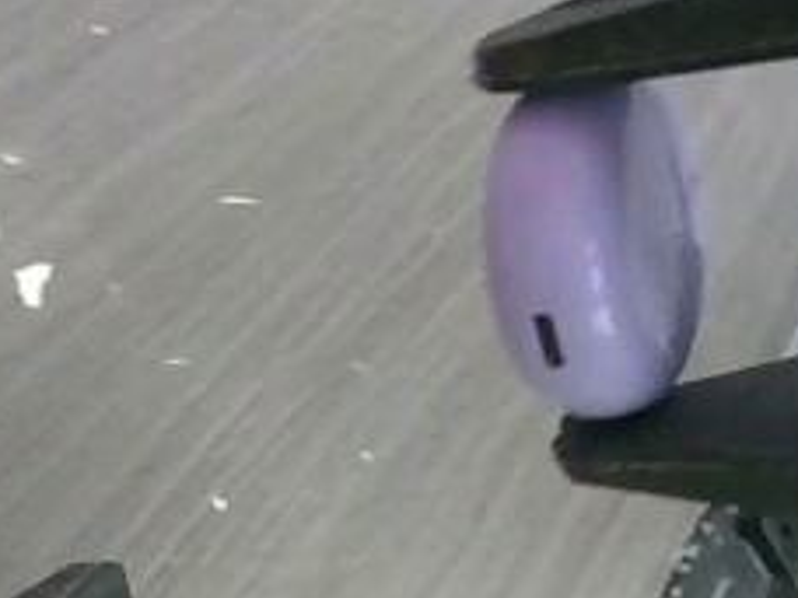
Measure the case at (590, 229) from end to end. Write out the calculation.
Physical size ≈ 4.2 cm
Edge pixels: (576, 93), (610, 417)
Size in pixels = √((610 − 576)² + (417 − 93)²) = 326 px
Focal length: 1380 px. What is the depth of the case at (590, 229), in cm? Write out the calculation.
Depth = focal length × physical size / size in pixels = 1380 × 4.2 / 326 = 17.8 cm
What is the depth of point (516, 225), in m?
0.17
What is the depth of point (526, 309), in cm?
17.3
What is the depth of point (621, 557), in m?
0.42
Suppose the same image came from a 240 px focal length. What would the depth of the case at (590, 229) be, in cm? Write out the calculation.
Depth = focal length × physical size / size in pixels = 240 × 4.2 / 326 = 3.1 cm
